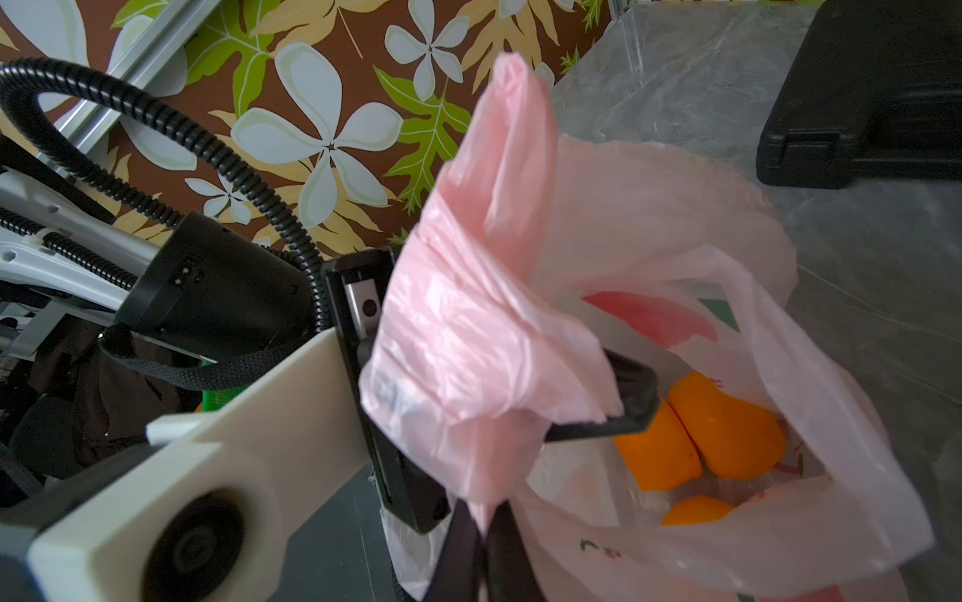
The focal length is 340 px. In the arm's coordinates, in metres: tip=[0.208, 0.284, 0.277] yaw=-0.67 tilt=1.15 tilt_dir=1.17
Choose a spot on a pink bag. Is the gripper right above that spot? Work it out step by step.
Pink bag: at (449, 379)
Going straight down, the gripper lands at: (641, 535)
Gap right in the picture ≈ 0.015 m (measured parallel to the ground, though from here the point appears left of the landing spot)
Gap up in the picture ≈ 0.015 m
Picture right, in the arm's axes = (cos(yaw), sin(yaw)) = (cos(-0.67), sin(-0.67)) = (0.784, -0.621)
Picture up, in the arm's axes = (-sin(yaw), cos(yaw)) = (0.621, 0.784)
Move = gap right · picture right + gap up · picture up = 0.015 · (0.784, -0.621) + 0.015 · (0.621, 0.784) = (0.021, 0.002) m
Target = tip + move = (0.208, 0.284) + (0.021, 0.002) = (0.229, 0.286) m
Distance to move = √(0.021² + 0.002²) = 0.021 m
Lined up (within 0.02 m)? 0.021 ≥ 0.02, so no
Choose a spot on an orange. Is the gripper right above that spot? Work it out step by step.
Orange: at (659, 454)
Going straight down, the gripper lands at: (641, 535)
Gap right in the picture ≈ 0.034 m
Gap up in the picture ≈ 0.045 m
Picture right, in the arm's axes = (cos(yaw), sin(yaw)) = (cos(-0.67), sin(-0.67)) = (0.784, -0.621)
Picture up, in the arm's axes = (-sin(yaw), cos(yaw)) = (0.621, 0.784)
Move = gap right · picture right + gap up · picture up = 0.034 · (0.784, -0.621) + 0.045 · (0.621, 0.784) = (0.055, 0.014) m
Target = tip + move = (0.208, 0.284) + (0.055, 0.014) = (0.263, 0.298) m
Distance to move = √(0.055² + 0.014²) = 0.057 m
Lined up (within 0.02 m)? 0.057 ≥ 0.02, so no
